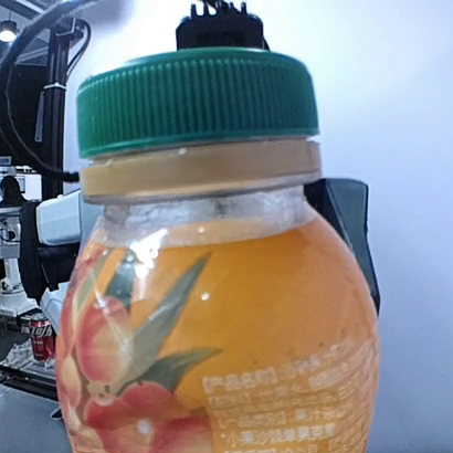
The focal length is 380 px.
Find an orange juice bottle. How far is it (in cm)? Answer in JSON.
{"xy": [218, 348], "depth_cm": 5.1}
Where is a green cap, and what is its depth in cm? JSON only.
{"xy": [200, 94], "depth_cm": 5.1}
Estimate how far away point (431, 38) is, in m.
0.448
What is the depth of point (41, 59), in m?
0.605
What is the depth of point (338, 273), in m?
0.061
